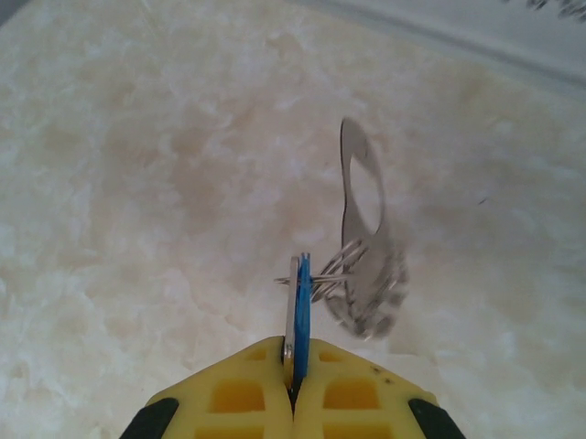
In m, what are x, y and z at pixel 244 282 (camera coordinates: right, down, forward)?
(-0.039, 0.047, 0.288)

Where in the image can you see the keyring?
(375, 262)

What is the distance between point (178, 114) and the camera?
1.190 feet

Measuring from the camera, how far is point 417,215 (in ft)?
0.937

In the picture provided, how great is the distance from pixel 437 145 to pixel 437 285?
0.395 ft

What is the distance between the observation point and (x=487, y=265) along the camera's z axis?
0.263 metres

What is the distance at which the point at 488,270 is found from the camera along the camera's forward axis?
0.262 metres

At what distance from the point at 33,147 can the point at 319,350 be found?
1.385 feet

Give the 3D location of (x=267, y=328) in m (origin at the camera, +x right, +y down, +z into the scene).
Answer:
(-0.019, 0.080, 0.272)

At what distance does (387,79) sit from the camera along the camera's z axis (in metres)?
0.339

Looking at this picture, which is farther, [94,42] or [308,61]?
[94,42]

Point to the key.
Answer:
(301, 292)

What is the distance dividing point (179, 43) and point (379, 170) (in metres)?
0.273

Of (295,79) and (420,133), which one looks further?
(295,79)

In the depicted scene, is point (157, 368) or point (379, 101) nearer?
point (157, 368)

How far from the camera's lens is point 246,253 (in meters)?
0.296

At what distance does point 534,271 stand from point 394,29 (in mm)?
265

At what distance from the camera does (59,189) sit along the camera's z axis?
0.352 meters

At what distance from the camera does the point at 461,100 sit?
0.318 meters
